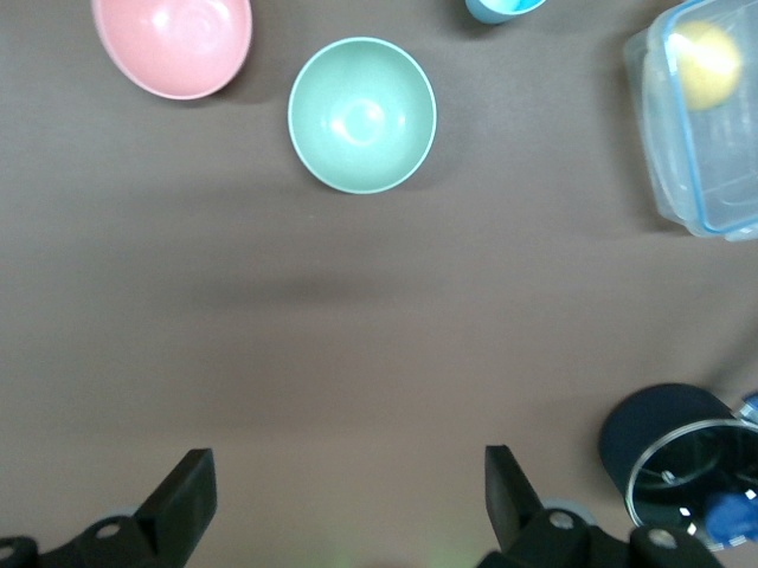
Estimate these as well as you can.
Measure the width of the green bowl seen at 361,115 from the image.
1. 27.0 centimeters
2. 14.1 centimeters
2

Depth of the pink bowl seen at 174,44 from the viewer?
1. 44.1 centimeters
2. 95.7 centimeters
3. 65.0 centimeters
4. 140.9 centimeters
1

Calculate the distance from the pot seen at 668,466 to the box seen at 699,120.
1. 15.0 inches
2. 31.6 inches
1

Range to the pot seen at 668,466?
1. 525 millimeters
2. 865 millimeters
1

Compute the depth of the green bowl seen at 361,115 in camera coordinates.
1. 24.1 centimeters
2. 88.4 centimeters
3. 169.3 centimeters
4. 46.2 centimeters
4

